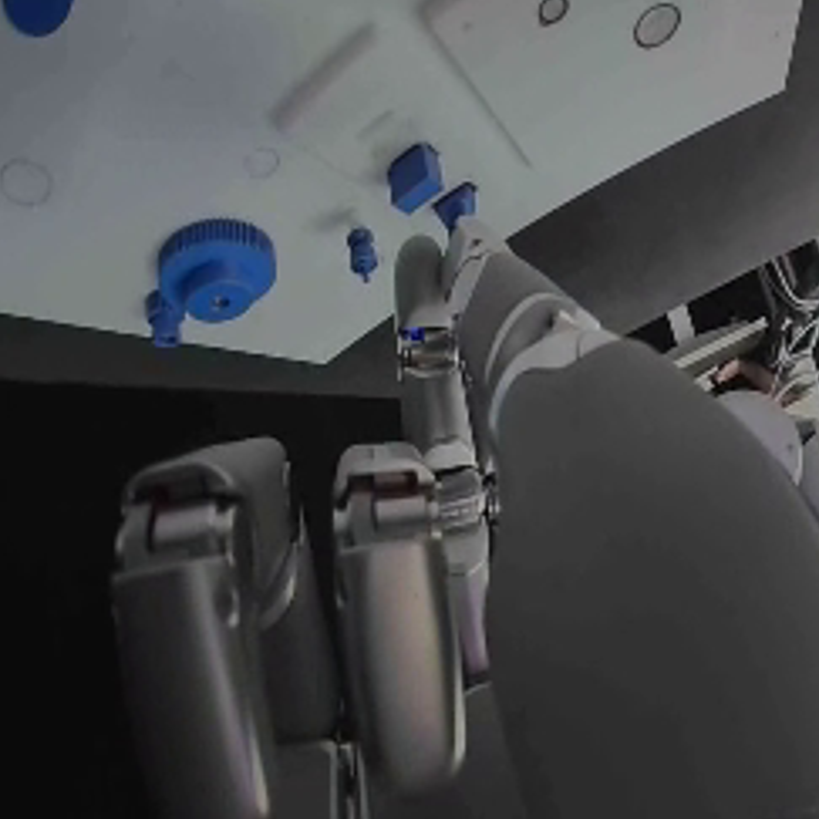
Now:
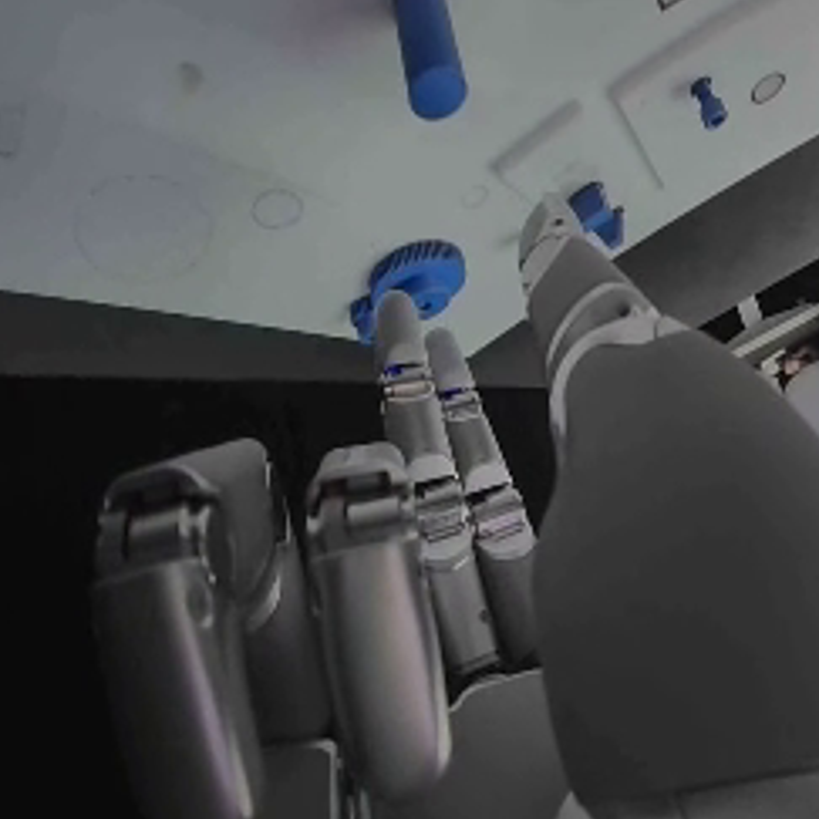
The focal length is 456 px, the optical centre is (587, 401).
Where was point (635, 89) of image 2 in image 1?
[453, 7]
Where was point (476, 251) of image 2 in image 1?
[287, 235]
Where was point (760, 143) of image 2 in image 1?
[657, 111]
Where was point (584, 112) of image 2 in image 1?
[386, 41]
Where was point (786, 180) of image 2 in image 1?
[700, 170]
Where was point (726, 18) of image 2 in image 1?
out of view
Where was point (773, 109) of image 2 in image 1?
[668, 60]
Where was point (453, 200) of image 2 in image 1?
[235, 168]
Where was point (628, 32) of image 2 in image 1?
out of view
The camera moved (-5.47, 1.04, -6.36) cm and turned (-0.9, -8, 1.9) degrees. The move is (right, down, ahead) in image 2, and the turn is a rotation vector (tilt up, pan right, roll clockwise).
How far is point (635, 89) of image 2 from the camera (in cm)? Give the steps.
Same point in image 1: (453, 7)
Lens distortion: too large to triangulate
Depth by eye ≈ 20.0 cm
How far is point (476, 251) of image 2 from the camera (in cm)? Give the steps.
Same point in image 1: (287, 235)
Lens distortion: too large to triangulate
Depth by eye ≈ 27.9 cm
